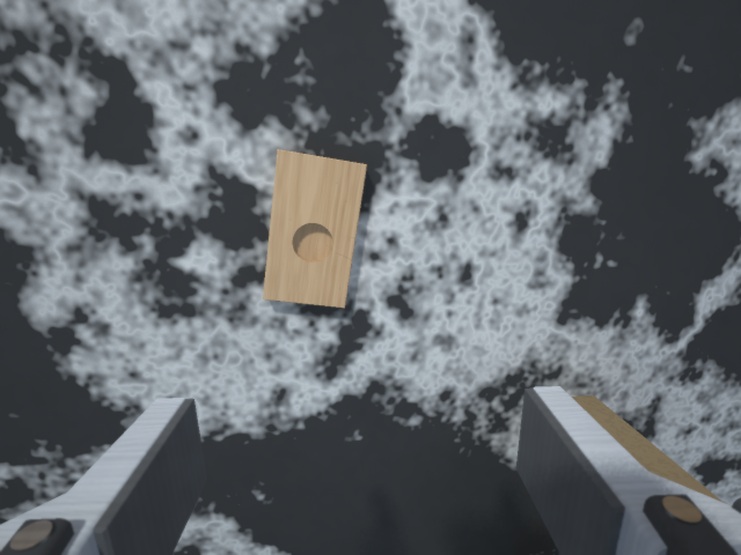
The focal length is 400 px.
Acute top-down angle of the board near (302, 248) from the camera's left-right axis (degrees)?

81°

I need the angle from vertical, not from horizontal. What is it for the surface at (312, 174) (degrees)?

90°

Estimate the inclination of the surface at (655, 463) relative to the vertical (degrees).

0°

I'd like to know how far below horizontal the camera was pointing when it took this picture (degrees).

72°

